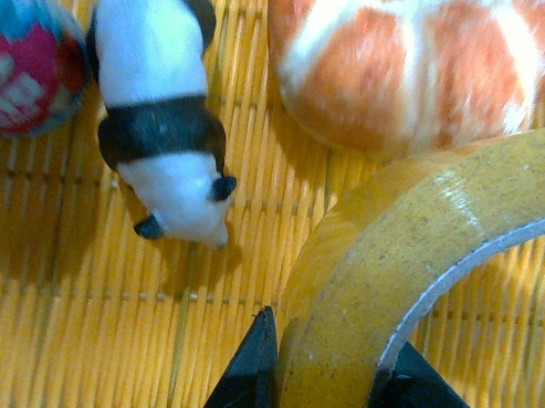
Q1. So how far away from us is the point at (325, 63) in this picture?
A1. About 12.7 cm

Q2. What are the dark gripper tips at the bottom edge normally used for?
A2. They are used for grasping and picking up objects.

Q3. What depth would a depth sensor at the camera report for the point at (30, 194)?
A3. About 15.0 cm

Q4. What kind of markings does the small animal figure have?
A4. black and white patches

Q5. Estimate the camera's range to the point near (419, 58).
A5. About 12.3 cm

Q6. Give the depth of the point at (95, 20) relative to the camera.
A6. About 12.0 cm

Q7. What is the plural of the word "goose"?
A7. geese

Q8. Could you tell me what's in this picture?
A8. A small panda figurine, a colourful round object, an orange object with white bands and a large yellow ring sit on a slatted yellow mat, with dark gripper tips at the bottom.

